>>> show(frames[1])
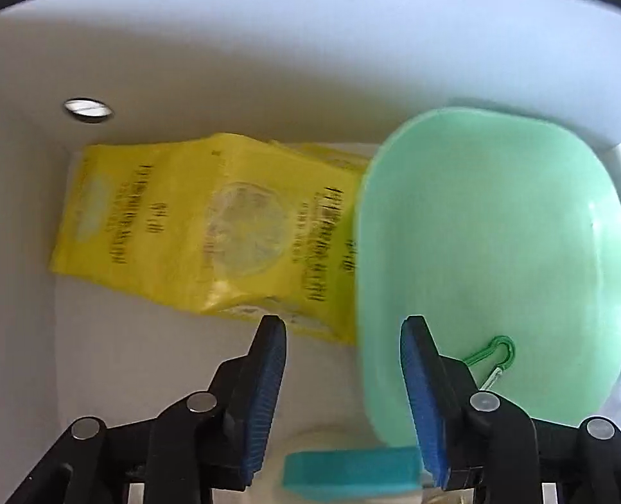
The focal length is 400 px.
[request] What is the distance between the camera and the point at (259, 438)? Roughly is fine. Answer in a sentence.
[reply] The point at (259, 438) lies at roughly 8 cm from the camera.
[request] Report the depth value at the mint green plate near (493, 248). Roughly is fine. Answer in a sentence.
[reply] The scene depth at the mint green plate near (493, 248) is 17 cm.
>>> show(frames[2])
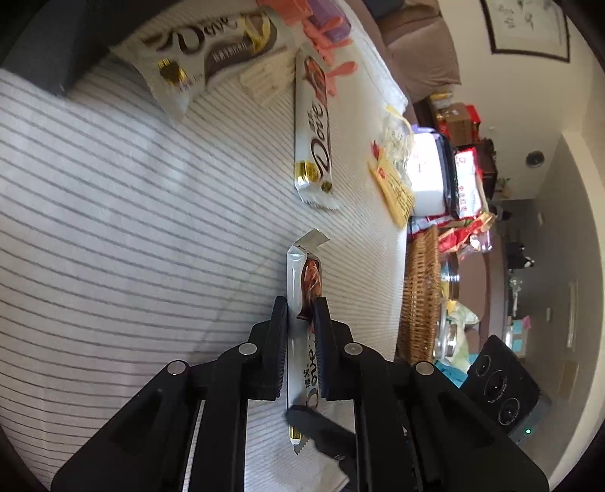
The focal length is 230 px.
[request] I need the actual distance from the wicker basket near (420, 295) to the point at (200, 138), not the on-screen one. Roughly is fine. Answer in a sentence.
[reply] A straight line from the wicker basket near (420, 295) to the point at (200, 138) would be 40 cm long.
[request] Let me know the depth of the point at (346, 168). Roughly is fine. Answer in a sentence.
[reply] Looking through the camera, the point at (346, 168) is about 17 cm away.
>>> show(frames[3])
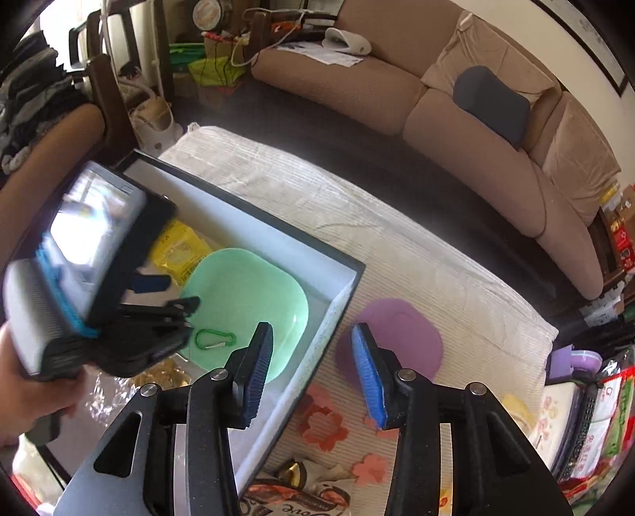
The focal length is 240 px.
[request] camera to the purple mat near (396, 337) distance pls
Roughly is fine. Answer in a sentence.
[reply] The distance from the camera to the purple mat near (396, 337) is 26 cm.
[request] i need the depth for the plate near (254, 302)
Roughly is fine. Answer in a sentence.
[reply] Seen from the camera, the plate near (254, 302) lies at a depth of 24 cm.
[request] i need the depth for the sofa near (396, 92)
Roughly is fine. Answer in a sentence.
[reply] Measured from the camera, the sofa near (396, 92) is 65 cm away.
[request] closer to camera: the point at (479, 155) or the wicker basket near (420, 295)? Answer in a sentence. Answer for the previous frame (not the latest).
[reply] In the comparison between the point at (479, 155) and the wicker basket near (420, 295), the closer to the camera is the wicker basket near (420, 295).
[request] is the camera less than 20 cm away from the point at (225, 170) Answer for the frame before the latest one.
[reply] Yep.
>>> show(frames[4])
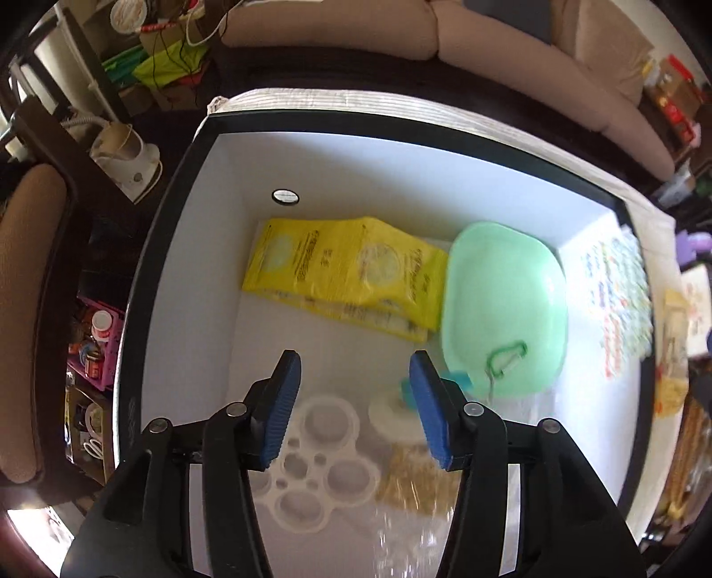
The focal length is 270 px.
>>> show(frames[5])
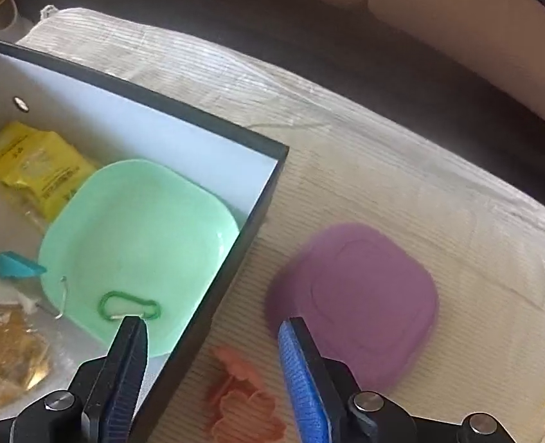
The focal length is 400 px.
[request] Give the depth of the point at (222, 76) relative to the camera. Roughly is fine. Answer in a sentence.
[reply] In this image, the depth of the point at (222, 76) is roughly 39 cm.
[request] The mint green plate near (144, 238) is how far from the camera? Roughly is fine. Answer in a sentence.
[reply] From the lens, the mint green plate near (144, 238) is about 27 cm away.
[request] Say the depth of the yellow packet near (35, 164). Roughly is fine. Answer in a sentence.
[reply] As far as I can tell, the yellow packet near (35, 164) is 27 cm from the camera.
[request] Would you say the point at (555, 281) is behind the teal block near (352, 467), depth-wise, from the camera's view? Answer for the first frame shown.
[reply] Yep.
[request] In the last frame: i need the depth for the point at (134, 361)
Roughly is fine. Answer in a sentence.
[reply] Relative to the camera, the point at (134, 361) sits at a depth of 9 cm.
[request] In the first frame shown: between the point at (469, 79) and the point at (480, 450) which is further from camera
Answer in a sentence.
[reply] Ranking the point at (469, 79) and the point at (480, 450) by depth, the farther comes out as the point at (469, 79).
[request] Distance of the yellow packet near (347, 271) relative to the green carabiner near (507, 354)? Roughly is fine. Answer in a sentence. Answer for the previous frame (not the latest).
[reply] The green carabiner near (507, 354) and the yellow packet near (347, 271) are 16 cm apart.
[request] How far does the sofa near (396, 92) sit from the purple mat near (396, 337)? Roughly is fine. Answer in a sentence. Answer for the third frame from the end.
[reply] The sofa near (396, 92) lies at a distance from the purple mat near (396, 337) of about 80 cm.
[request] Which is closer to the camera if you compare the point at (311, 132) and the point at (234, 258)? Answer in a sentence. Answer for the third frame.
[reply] Of the point at (311, 132) and the point at (234, 258), the camera is closer to the point at (234, 258).
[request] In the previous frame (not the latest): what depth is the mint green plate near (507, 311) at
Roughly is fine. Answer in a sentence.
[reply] The mint green plate near (507, 311) appears at a camera distance of 22 cm.
